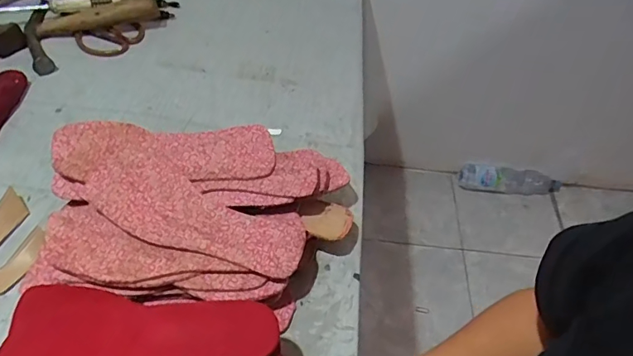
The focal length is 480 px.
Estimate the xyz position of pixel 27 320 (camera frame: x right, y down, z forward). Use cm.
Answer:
(-26.3, 13.0, 43.4)

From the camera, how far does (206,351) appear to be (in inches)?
15.94

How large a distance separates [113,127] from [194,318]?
25.1 centimetres

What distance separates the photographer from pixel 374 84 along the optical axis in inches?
48.88

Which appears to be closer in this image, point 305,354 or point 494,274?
point 305,354

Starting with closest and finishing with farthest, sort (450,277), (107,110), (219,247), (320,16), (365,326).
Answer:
(219,247), (107,110), (320,16), (365,326), (450,277)

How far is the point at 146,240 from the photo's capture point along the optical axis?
0.492 meters

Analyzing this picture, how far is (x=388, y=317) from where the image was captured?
1.320 meters

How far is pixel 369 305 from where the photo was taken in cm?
132.9

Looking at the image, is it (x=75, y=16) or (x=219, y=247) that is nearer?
(x=219, y=247)

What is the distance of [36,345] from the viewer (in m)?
0.418

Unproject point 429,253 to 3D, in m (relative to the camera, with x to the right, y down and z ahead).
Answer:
(0.347, 0.233, 1.466)

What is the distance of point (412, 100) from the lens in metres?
1.316

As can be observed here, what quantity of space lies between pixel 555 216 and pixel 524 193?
0.122 metres

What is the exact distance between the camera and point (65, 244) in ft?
1.587

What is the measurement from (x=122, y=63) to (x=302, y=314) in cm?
48.1

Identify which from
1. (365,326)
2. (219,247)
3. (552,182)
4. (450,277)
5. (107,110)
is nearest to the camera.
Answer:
(219,247)

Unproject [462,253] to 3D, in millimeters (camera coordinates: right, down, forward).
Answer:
(451, 234, 1471)

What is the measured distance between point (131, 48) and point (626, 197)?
1.709 m

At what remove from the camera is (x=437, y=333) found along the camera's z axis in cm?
131.1

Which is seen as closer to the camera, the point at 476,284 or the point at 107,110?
the point at 107,110

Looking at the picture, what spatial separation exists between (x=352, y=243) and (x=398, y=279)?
87.5 cm

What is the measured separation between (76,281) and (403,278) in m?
1.076
